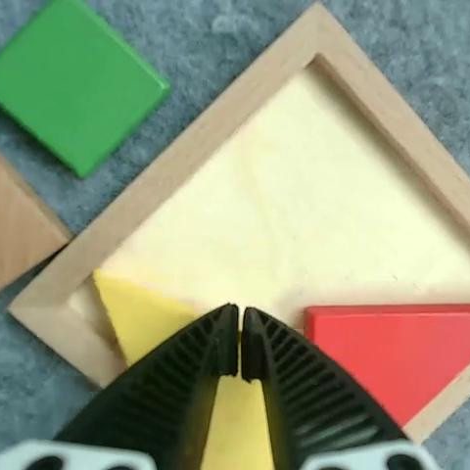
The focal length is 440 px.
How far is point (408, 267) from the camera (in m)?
0.14
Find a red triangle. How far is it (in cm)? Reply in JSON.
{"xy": [403, 352], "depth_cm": 13.7}
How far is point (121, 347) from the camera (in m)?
0.12
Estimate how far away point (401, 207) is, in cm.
13.7
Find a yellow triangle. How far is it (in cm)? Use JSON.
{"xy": [144, 317], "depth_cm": 12.6}
